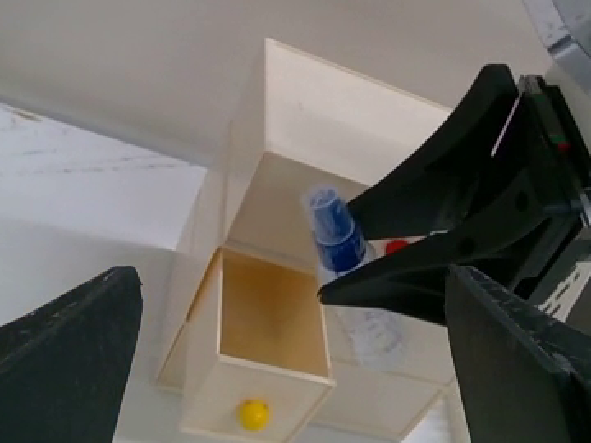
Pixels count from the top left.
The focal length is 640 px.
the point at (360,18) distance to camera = 0.696m
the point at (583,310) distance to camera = 0.675m
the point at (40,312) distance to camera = 0.114m
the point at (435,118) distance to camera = 0.527m
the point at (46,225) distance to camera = 0.597m
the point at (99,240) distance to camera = 0.609m
